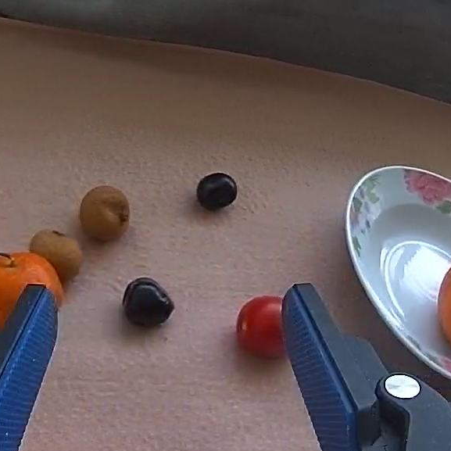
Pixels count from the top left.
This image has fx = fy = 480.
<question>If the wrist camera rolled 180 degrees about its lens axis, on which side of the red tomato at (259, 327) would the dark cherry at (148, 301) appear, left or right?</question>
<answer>right</answer>
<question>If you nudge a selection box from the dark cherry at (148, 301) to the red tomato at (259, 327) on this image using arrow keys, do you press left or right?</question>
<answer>right</answer>
